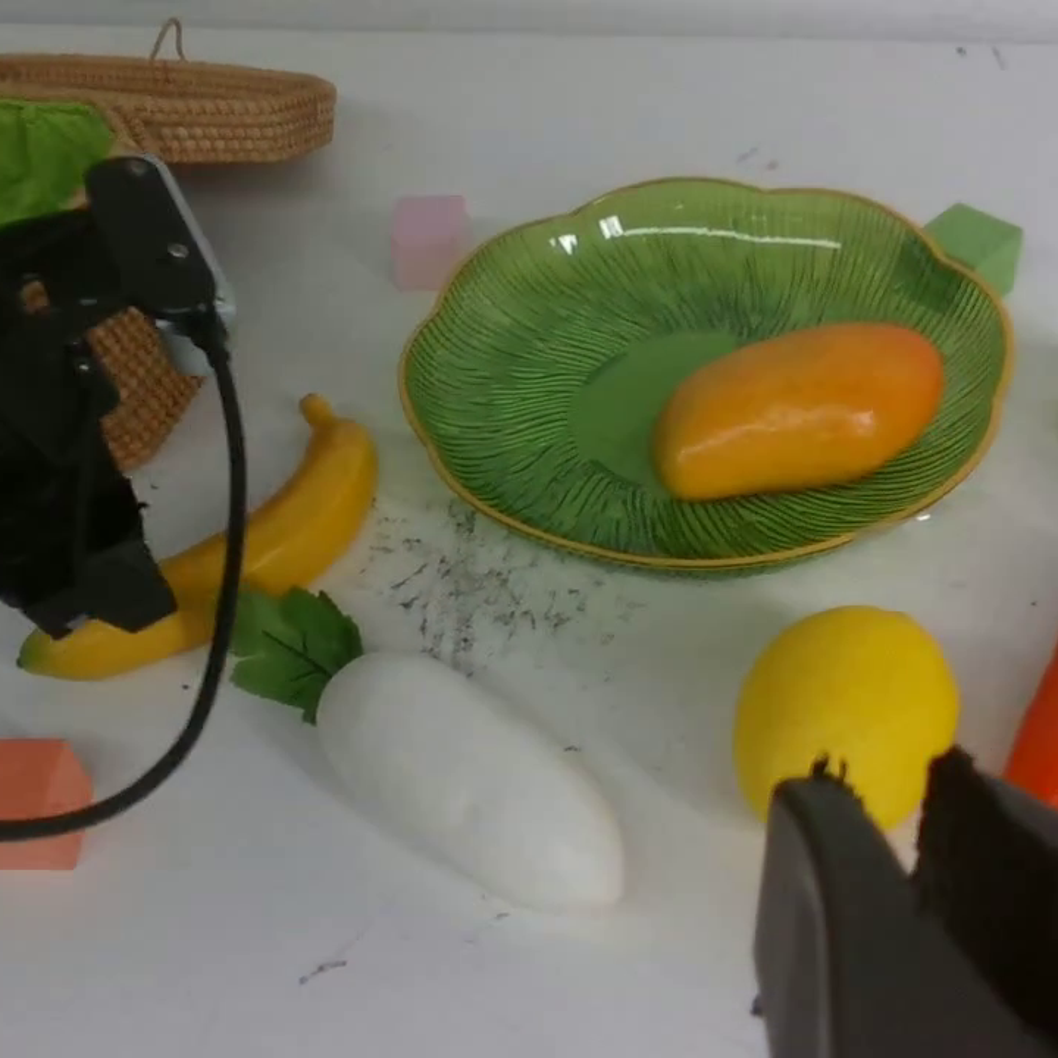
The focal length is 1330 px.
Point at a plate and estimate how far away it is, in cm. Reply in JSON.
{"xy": [609, 296], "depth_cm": 63.7}
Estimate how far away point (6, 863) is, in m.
0.50
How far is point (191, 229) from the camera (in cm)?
42.4
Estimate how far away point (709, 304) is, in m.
0.63
